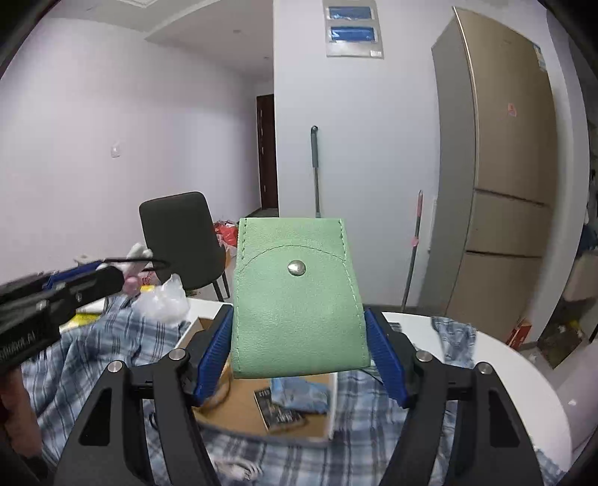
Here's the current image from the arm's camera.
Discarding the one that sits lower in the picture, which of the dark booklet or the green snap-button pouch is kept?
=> The green snap-button pouch
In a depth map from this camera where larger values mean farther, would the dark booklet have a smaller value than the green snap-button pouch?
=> No
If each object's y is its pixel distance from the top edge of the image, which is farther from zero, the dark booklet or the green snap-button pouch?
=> The dark booklet
